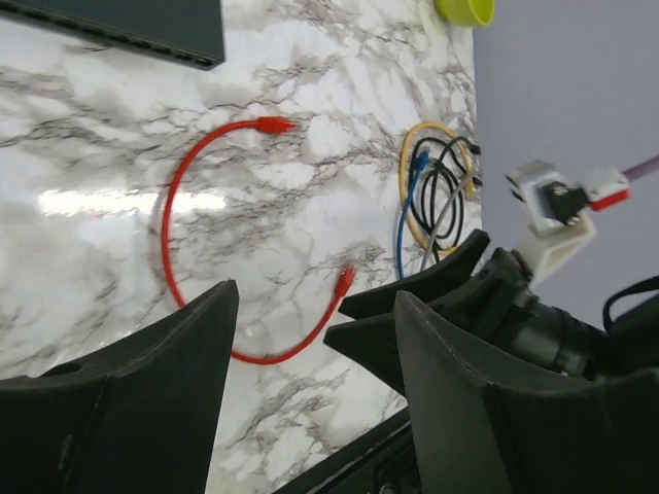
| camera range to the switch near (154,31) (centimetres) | 26.4 |
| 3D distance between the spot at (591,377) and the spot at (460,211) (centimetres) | 43.3 |
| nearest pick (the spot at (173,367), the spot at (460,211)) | spot at (173,367) |
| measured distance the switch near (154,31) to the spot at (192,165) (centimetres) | 9.2 |
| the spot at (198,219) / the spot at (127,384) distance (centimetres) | 25.7 |
